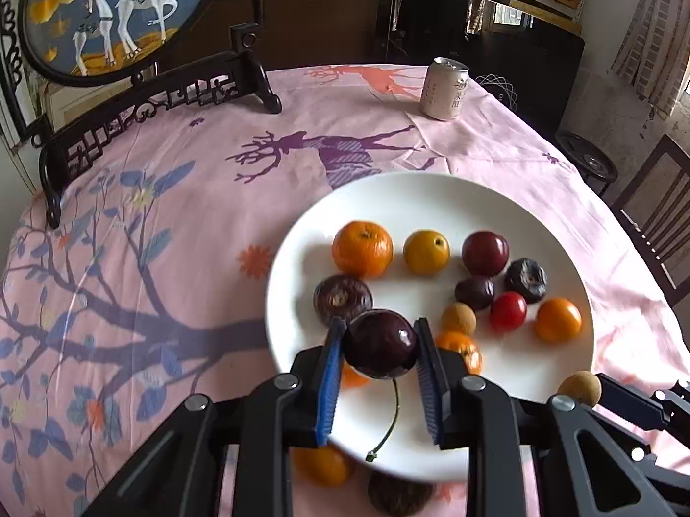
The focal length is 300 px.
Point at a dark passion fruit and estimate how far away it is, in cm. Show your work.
Pixel: (343, 297)
Opposite edges: (315, 311), (366, 286)
Size in the image = √((366 - 315)² + (311 - 286)²) = 57 px
True size ≈ 3.9 cm
Distance = focal length × true size / size in the image = 300 × 3.9 / 57 = 20.5 cm
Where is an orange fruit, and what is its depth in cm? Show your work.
Pixel: (362, 248)
Opposite edges: (334, 240), (392, 257)
Size in the image = √((392 - 334)² + (257 - 240)²) = 60 px
True size ≈ 4.4 cm
Distance = focal length × true size / size in the image = 300 × 4.4 / 60 = 22.0 cm
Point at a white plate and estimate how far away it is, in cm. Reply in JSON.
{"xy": [406, 202], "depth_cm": 27.4}
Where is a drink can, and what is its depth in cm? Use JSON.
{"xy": [447, 76], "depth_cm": 37.1}
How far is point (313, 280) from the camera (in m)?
0.219
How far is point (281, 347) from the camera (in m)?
0.166
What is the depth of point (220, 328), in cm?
19.5
